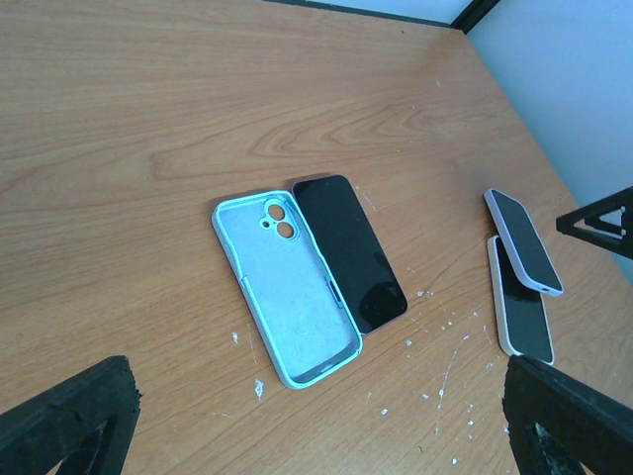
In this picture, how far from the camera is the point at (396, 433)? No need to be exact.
0.30 metres
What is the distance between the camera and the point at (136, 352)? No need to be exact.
0.24 metres
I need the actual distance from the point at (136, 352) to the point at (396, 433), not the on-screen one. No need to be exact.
0.21 metres
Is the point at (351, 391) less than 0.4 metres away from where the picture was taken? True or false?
true
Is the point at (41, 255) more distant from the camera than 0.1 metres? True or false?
true
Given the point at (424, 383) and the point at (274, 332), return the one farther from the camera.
the point at (424, 383)
